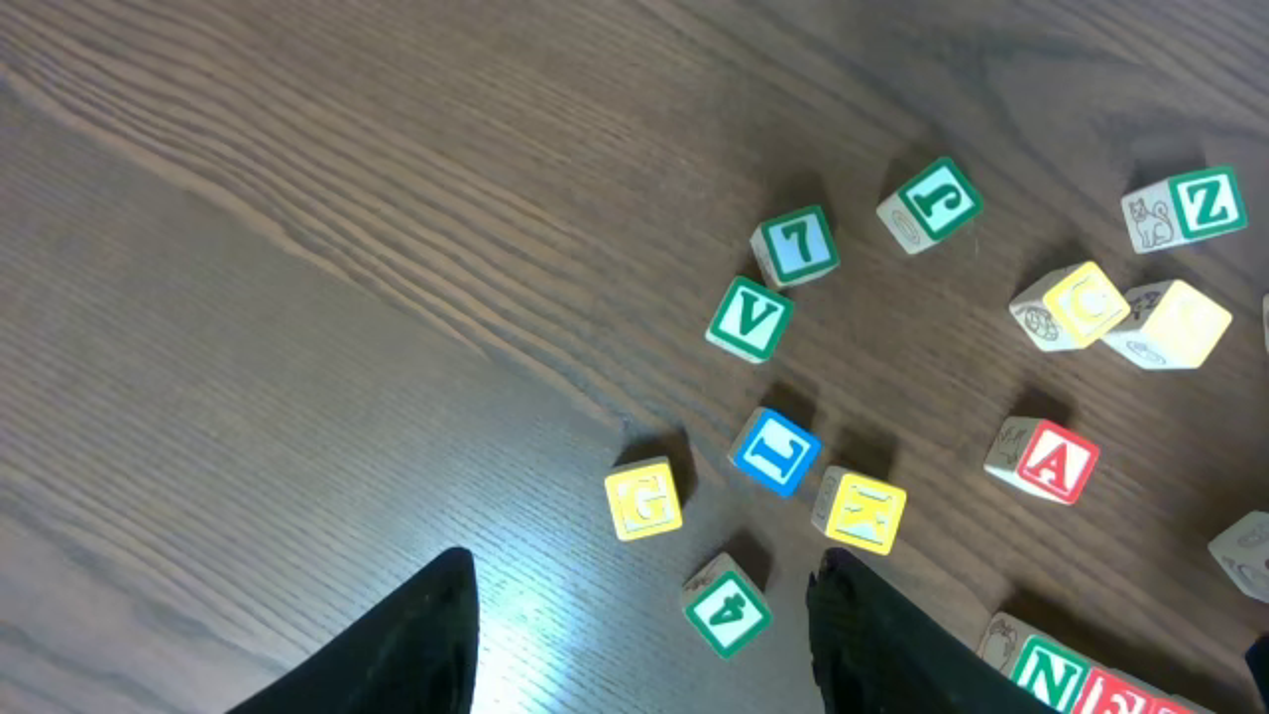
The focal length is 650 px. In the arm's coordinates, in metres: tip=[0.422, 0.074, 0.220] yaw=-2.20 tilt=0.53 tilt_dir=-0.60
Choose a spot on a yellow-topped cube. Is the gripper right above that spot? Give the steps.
Yellow-topped cube: pixel (1164, 338)
Where the gripper would land: (641, 463)
Gap right in the image ≈ 0.234 m
Gap up in the image ≈ 0.059 m
Image right, in the arm's axes = (cos(yaw), sin(yaw)) = (cos(-2.20), sin(-2.20)) = (-0.589, -0.808)
Image up, in the arm's axes = (-sin(yaw), cos(yaw)) = (0.808, -0.589)
Move = gap right * image right + gap up * image up = 0.234 * (-0.589, -0.808) + 0.059 * (0.808, -0.589) = (-0.090, -0.224) m
Goal = tip + move = (0.422, 0.074) + (-0.090, -0.224) = (0.332, -0.150) m
Distance to move = sqrt((-0.090)^2 + (-0.224)^2) = 0.241 m
Lined up (within 0.02 m)? 0.241 >= 0.02, so no
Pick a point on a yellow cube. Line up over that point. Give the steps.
Yellow cube: pixel (645, 508)
Where the gripper would land: (641, 463)
Gap right in the image ≈ 0.003 m
Gap up in the image ≈ -0.020 m
Image right, in the arm's axes = (cos(yaw), sin(yaw)) = (cos(-2.20), sin(-2.20)) = (-0.589, -0.808)
Image up, in the arm's axes = (-sin(yaw), cos(yaw)) = (0.808, -0.589)
Move = gap right * image right + gap up * image up = 0.003 * (-0.589, -0.808) + (-0.020) * (0.808, -0.589) = (-0.018, 0.009) m
Goal = tip + move = (0.422, 0.074) + (-0.018, 0.009) = (0.404, 0.083) m
Distance to move = sqrt((-0.018)^2 + 0.009^2) = 0.02012 m
Lined up before the move (within 0.02 m)? 0.02012 >= 0.02, so no
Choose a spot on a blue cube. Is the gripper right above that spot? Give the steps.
Blue cube: pixel (778, 447)
Where the gripper would land: (641, 463)
Gap right in the image ≈ 0.062 m
Gap up in the image ≈ 0.008 m
Image right, in the arm's axes = (cos(yaw), sin(yaw)) = (cos(-2.20), sin(-2.20)) = (-0.589, -0.808)
Image up, in the arm's axes = (-sin(yaw), cos(yaw)) = (0.808, -0.589)
Move = gap right * image right + gap up * image up = 0.062 * (-0.589, -0.808) + 0.008 * (0.808, -0.589) = (-0.030, -0.055) m
Goal = tip + move = (0.422, 0.074) + (-0.030, -0.055) = (0.392, 0.019) m
Distance to move = sqrt((-0.030)^2 + (-0.055)^2) = 0.063 m
Lined up (within 0.02 m)? 0.063 >= 0.02, so no
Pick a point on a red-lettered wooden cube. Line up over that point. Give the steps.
Red-lettered wooden cube: pixel (1041, 457)
Where the gripper would land: (641, 463)
Gap right in the image ≈ 0.180 m
Gap up in the image ≈ 0.005 m
Image right, in the arm's axes = (cos(yaw), sin(yaw)) = (cos(-2.20), sin(-2.20)) = (-0.589, -0.808)
Image up, in the arm's axes = (-sin(yaw), cos(yaw)) = (0.808, -0.589)
Move = gap right * image right + gap up * image up = 0.180 * (-0.589, -0.808) + 0.005 * (0.808, -0.589) = (-0.102, -0.148) m
Goal = tip + move = (0.422, 0.074) + (-0.102, -0.148) = (0.320, -0.074) m
Distance to move = sqrt((-0.102)^2 + (-0.148)^2) = 0.180 m
Lined up before the move (within 0.02 m)? 0.180 >= 0.02, so no
